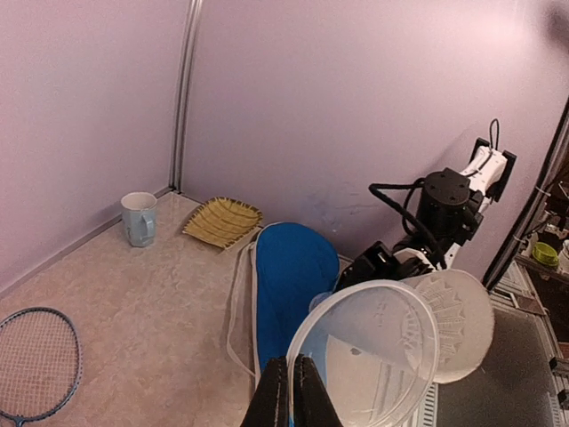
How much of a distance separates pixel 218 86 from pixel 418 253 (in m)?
0.743

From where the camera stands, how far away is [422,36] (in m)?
0.599

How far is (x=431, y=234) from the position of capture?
13.79 inches

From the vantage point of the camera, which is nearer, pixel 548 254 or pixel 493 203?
pixel 493 203

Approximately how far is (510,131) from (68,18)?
0.993 meters

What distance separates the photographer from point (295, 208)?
90.2cm

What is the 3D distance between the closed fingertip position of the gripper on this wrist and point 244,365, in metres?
0.452

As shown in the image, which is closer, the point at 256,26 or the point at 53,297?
the point at 53,297

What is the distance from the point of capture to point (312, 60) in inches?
28.14

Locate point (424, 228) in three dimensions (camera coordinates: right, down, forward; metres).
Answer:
(0.166, 0.017, 0.351)

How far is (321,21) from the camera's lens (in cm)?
66.4

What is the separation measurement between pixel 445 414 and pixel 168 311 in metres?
0.558

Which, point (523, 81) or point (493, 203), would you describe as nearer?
point (523, 81)

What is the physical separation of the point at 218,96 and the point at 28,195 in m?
0.568

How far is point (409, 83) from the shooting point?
0.658 meters

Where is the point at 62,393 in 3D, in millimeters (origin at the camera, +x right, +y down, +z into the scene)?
(-341, 274, 340)

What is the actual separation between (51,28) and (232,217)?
0.654 meters

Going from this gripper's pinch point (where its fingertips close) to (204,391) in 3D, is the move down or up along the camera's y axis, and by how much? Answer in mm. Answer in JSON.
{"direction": "down", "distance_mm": 228}

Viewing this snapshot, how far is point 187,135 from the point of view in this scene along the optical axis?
3.057 ft

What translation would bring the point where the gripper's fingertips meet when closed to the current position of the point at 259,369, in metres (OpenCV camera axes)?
(-0.043, 0.199, 0.369)

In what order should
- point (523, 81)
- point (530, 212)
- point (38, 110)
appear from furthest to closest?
point (530, 212)
point (523, 81)
point (38, 110)

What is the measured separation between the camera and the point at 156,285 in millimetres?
598

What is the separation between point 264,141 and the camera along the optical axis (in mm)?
851

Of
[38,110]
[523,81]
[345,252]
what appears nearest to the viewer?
[38,110]

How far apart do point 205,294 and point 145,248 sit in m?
0.200

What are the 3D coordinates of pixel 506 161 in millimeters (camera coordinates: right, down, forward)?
(395, -94, 461)

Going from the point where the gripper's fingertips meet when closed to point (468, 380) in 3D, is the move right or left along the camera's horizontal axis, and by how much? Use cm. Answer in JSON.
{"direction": "right", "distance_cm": 38.0}
